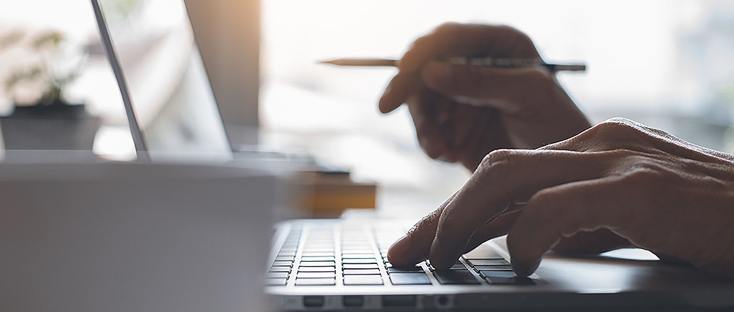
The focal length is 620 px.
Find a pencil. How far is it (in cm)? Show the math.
Pixel: (471, 62)
Edge pixels: (319, 62), (586, 66)
Size in pixels = sqrt((586 - 319)^2 + (66 - 62)^2) = 267 px
Real size: about 16.0 cm
Depth = focal length * real size / size in pixels = 620 * 16.0 / 267 = 37.2 cm
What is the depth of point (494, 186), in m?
0.203
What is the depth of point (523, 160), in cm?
20.6
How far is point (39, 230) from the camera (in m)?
0.119
